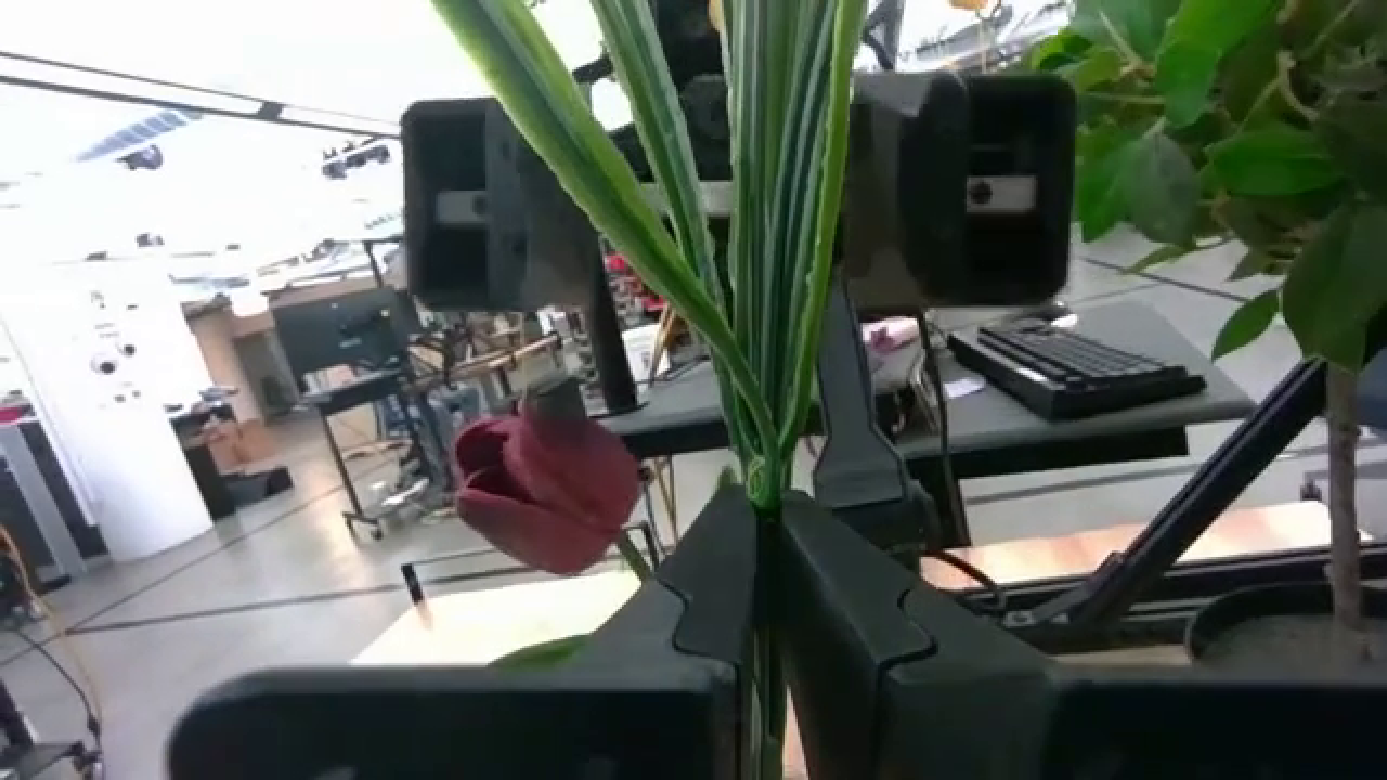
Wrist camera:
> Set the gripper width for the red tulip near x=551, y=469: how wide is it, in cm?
4 cm
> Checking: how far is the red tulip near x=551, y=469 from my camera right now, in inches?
6 in
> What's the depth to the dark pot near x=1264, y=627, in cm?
35 cm
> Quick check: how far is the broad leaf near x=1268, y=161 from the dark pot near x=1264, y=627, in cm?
25 cm
